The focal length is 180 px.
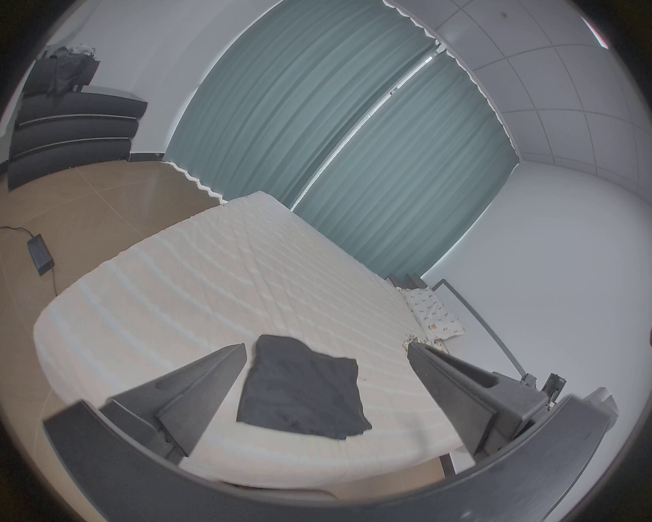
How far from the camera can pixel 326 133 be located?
1.384m

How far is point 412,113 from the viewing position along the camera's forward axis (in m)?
1.284

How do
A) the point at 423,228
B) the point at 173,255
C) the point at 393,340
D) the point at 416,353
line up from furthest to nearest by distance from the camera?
the point at 423,228
the point at 393,340
the point at 173,255
the point at 416,353

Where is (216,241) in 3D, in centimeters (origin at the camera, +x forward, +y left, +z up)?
(51.3, 35.3, 6.4)

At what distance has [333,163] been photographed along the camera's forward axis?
4.966 feet

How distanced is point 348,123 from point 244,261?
61.08 inches

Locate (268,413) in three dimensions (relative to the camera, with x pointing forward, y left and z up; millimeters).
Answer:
(246, 103, -273)

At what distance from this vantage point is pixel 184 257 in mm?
379

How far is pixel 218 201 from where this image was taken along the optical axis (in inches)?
62.75

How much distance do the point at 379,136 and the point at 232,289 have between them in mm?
1748

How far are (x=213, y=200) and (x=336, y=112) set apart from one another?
4.736 feet

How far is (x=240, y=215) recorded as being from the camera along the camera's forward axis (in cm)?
74.7

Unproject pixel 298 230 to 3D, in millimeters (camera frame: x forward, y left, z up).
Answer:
(1168, 180, 209)

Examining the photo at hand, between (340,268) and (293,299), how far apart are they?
61.6cm

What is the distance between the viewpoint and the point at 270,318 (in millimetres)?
449

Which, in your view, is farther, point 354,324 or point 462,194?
point 462,194

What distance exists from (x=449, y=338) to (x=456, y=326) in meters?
0.146

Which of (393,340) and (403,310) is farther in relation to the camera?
(403,310)

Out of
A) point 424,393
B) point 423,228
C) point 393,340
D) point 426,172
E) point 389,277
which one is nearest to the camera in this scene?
point 424,393

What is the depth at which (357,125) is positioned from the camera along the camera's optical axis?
1.342 meters

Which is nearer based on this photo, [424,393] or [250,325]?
[250,325]

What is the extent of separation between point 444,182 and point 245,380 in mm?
2240

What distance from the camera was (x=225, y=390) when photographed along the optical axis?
0.065 m
